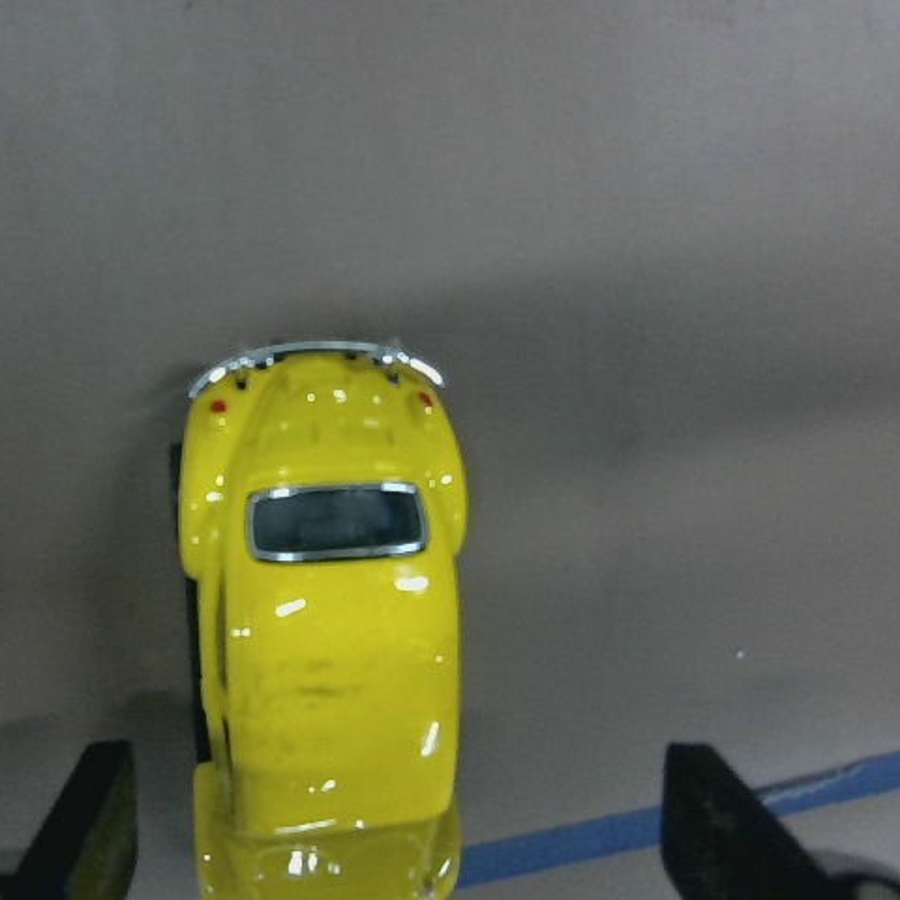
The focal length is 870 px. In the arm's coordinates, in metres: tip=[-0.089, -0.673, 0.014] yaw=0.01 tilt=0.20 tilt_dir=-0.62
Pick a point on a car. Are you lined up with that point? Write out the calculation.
Car: at (325, 501)
Where the gripper would land: (391, 765)
Gap right in the picture ≈ -0.013 m
Gap up in the picture ≈ 0.056 m
Picture right, in the arm's axes = (cos(yaw), sin(yaw)) = (cos(0.01), sin(0.01)) = (1.000, 0.010)
Picture up, in the arm's axes = (-sin(yaw), cos(yaw)) = (-0.010, 1.000)
Move = gap right × picture right + gap up × picture up = -0.013 × (1.000, 0.010) + 0.056 × (-0.010, 1.000) = (-0.014, 0.056) m
Target = tip + move = (-0.089, -0.673) + (-0.014, 0.056) = (-0.103, -0.617) m
Distance to move = √((-0.014)² + 0.056²) = 0.058 m
Lined up (within 0.02 m)? 0.058 ≥ 0.02, so no
